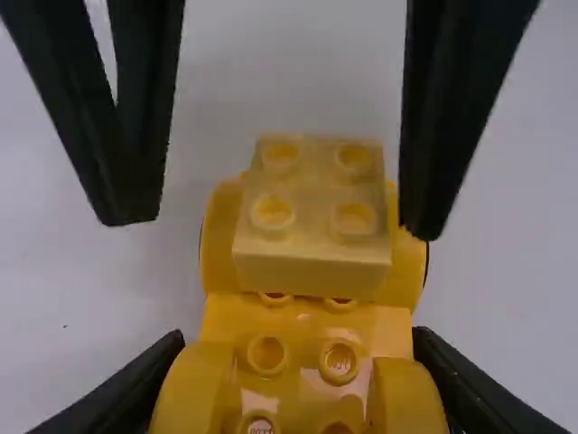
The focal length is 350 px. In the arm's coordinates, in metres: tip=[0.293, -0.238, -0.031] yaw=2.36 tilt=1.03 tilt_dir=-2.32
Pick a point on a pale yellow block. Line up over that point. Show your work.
Pale yellow block: at (313, 267)
Where the gripper would land: (298, 348)
Gap right in the picture ≈ 0.004 m
Gap up in the picture ≈ 0.006 m
Picture right, in the arm's axes = (cos(yaw), sin(yaw)) = (cos(2.36), sin(2.36)) = (-0.710, 0.704)
Picture up, in the arm's axes = (-sin(yaw), cos(yaw)) = (-0.704, -0.710)
Move = gap right × picture right + gap up × picture up = 0.004 × (-0.710, 0.704) + 0.006 × (-0.704, -0.710) = (-0.007, -0.001) m
Target = tip + move = (0.293, -0.238) + (-0.007, -0.001) = (0.286, -0.239) m
Length of the move = √((-0.007)² + (-0.001)²) = 0.007 m
Lined up before the move (within 0.02 m)? 0.007 < 0.02, so yes
